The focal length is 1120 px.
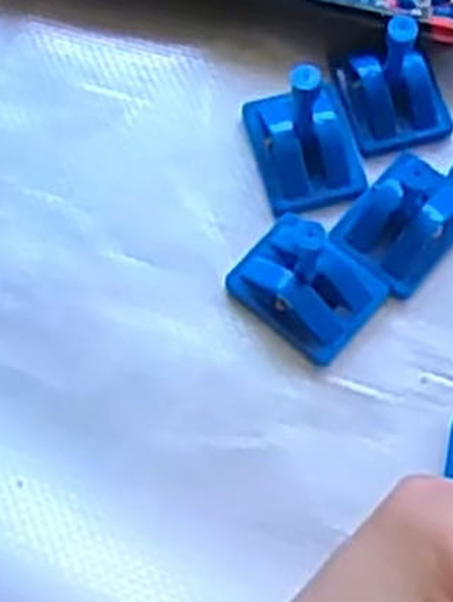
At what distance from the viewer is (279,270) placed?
372 millimetres

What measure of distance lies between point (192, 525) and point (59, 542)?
1.58 inches

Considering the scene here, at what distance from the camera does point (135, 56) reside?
0.409 meters

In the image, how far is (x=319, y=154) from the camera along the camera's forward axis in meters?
0.378

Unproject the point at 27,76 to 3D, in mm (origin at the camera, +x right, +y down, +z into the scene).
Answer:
(-73, -83, 409)

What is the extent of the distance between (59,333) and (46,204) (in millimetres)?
48

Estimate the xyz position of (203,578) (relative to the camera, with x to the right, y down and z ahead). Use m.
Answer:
(-0.007, 0.082, 0.346)

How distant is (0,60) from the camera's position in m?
0.413

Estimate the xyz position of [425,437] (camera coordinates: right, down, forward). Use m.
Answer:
(0.062, 0.042, 0.356)

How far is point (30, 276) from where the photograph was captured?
14.91 inches

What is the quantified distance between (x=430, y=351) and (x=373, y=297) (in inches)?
0.99

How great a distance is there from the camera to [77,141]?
39.7 cm

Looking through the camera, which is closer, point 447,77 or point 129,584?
point 129,584

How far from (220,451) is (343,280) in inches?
2.63

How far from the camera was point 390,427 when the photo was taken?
1.177 feet

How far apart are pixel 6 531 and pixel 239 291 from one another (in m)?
0.104

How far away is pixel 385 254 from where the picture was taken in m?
0.367

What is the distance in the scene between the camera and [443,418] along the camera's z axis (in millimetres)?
358

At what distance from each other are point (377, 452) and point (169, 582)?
0.075 metres
